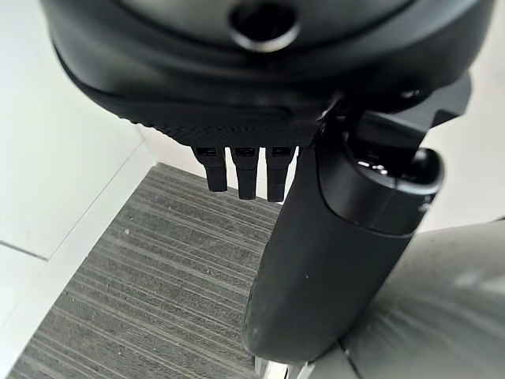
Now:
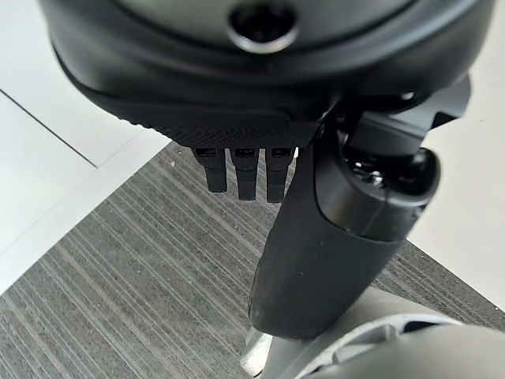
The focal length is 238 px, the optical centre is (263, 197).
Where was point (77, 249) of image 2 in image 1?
[46, 353]
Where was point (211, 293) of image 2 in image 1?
[201, 347]
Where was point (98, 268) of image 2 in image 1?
[74, 366]
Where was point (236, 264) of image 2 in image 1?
[218, 308]
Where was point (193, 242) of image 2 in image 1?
[168, 301]
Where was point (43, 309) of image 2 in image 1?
out of view
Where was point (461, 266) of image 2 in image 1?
hidden
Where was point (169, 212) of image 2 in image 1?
[135, 280]
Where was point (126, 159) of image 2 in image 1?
[76, 241]
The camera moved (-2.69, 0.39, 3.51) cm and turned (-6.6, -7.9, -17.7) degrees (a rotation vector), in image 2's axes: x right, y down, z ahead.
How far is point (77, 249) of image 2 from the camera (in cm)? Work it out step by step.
Match in image 1: (46, 353)
Lens distortion: small
With the camera's turn undone = (46, 353) rotated by (6.6, 7.9, 17.7) degrees = (81, 247)
Parallax in x = 81 - 77 = 4 px, too small to triangulate
Estimated depth ≈ 56.7 cm
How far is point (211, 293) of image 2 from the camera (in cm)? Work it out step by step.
Match in image 1: (201, 347)
Lens distortion: small
With the camera's turn undone = (201, 347) rotated by (6.6, 7.9, 17.7) degrees = (203, 289)
Parallax in x = 203 - 211 = -8 px, too small to triangulate
Estimated depth ≈ 52.9 cm
